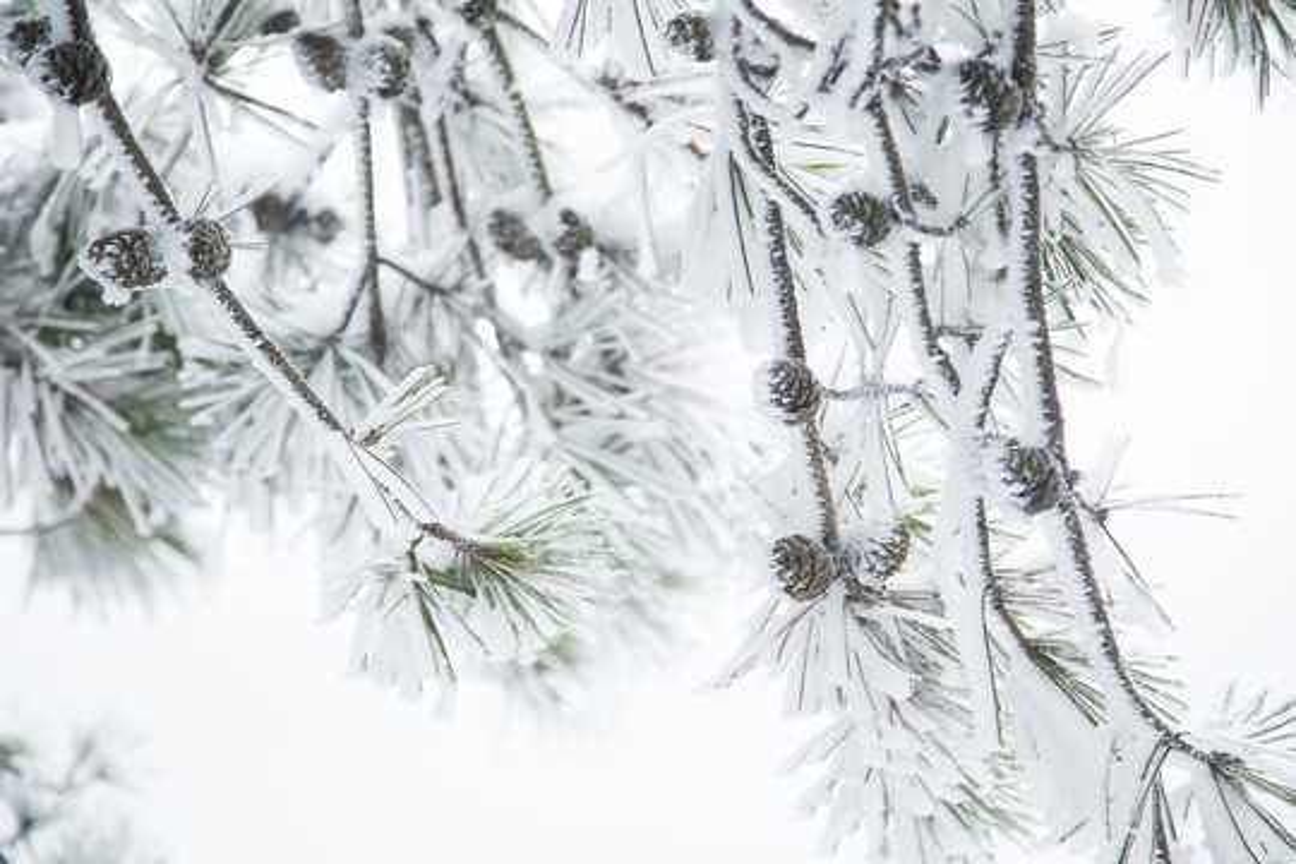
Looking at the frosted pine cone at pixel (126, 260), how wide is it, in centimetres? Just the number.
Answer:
3.7
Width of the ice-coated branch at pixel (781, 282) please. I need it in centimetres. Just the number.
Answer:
1.3
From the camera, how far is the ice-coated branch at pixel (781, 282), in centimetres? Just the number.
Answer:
63.5
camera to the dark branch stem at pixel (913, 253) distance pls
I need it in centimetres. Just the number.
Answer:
56.2
